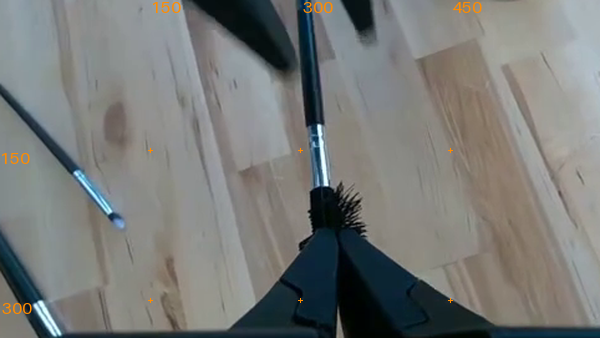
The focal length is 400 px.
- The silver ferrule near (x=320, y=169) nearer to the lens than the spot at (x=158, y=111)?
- Yes.
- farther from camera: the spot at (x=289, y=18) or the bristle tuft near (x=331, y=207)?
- Probably the spot at (x=289, y=18).
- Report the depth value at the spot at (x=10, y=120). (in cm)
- It's about 28.8 centimeters away.
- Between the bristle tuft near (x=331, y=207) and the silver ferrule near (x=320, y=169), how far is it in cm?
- Approximately 1.5 centimeters.
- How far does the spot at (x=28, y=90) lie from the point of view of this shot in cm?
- 29.1 centimeters.
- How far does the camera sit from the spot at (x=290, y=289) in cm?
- The depth is 7.1 centimeters.
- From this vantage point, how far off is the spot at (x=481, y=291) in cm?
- 21.0 centimeters.
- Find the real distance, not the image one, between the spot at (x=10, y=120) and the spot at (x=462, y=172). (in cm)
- The distance is about 30.6 centimeters.
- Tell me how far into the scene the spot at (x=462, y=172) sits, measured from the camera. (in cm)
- Looks like 22.5 centimeters.
